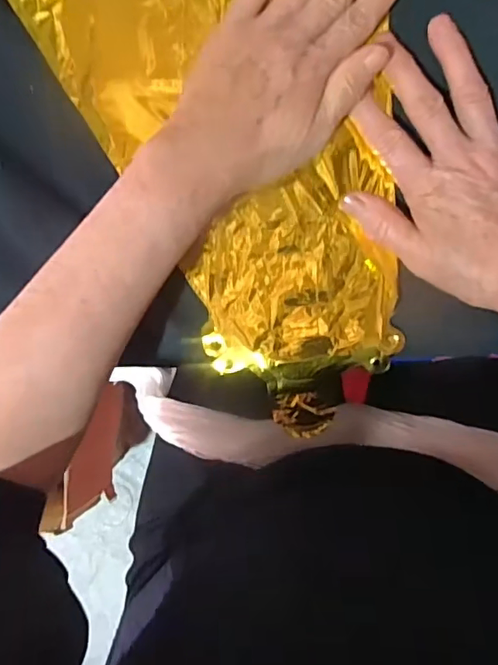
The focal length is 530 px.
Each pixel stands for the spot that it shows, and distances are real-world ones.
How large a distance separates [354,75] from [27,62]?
0.667 ft

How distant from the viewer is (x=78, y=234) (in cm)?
28.2

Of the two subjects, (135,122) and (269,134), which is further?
(135,122)

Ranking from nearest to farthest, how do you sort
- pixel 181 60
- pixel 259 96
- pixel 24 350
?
1. pixel 24 350
2. pixel 259 96
3. pixel 181 60

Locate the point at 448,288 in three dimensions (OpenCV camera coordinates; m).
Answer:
(0.118, -0.028, 0.319)

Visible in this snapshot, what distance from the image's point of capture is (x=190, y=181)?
0.285 m

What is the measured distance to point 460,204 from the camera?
306 millimetres

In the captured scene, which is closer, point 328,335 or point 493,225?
point 493,225

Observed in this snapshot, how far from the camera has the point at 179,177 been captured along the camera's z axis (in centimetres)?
28.4

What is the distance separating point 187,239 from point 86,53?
0.147 metres

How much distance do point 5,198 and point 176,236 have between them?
138 mm

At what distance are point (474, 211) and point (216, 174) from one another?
0.484 feet

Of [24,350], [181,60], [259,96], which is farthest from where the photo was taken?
[181,60]

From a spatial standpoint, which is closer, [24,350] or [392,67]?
[24,350]

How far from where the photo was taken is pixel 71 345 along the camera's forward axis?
10.56 inches

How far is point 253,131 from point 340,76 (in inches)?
2.39

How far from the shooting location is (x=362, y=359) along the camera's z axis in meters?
0.336

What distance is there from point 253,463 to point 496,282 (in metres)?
0.250

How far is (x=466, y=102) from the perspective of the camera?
12.24 inches

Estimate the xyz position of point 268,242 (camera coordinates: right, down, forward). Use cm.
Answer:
(1.2, -5.9, 33.9)

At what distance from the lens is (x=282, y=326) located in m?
0.339

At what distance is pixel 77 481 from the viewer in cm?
77.1

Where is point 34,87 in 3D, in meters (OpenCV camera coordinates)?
(-0.137, -0.158, 0.329)
